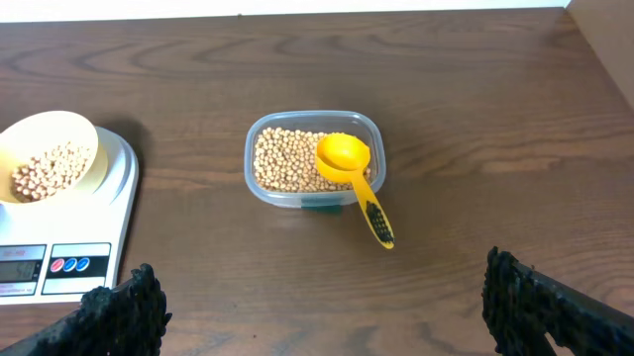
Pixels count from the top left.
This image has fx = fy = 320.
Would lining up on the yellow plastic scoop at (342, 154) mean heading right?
yes
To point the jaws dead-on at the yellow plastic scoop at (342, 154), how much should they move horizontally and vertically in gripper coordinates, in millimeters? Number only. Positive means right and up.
[31, -62]
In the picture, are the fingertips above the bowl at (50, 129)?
no
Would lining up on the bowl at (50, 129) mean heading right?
no
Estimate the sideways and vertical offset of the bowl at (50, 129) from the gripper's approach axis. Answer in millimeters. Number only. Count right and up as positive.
[-317, -35]
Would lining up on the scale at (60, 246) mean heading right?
no
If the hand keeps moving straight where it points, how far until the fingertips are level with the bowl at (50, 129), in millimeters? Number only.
295
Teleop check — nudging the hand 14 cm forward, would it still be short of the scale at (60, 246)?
yes
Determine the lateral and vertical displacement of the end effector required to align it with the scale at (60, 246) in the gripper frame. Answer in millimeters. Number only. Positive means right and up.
[-289, -152]
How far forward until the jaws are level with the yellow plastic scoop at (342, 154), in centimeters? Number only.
28.1
